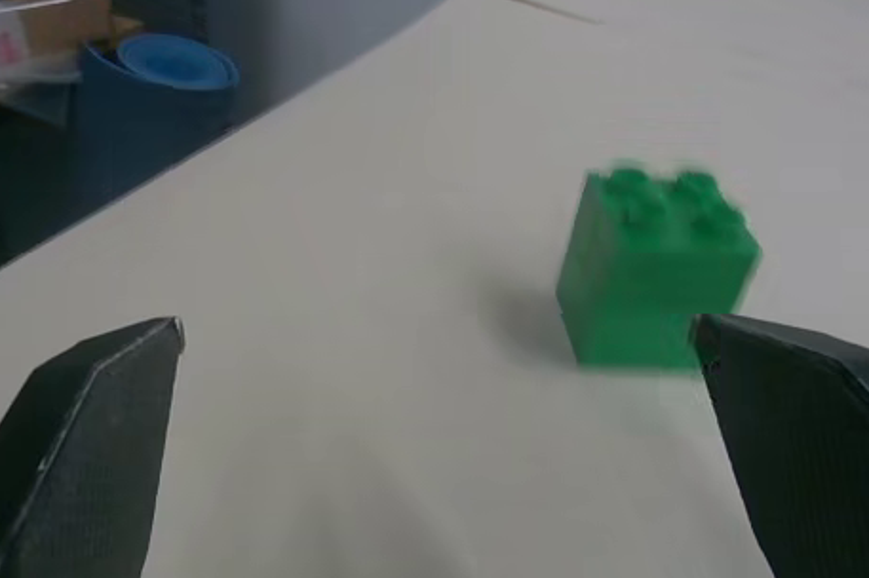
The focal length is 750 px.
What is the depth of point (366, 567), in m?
0.13
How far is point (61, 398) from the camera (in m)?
0.07
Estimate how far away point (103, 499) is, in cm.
7.3
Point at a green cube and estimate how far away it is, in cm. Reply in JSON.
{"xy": [662, 253], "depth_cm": 16.3}
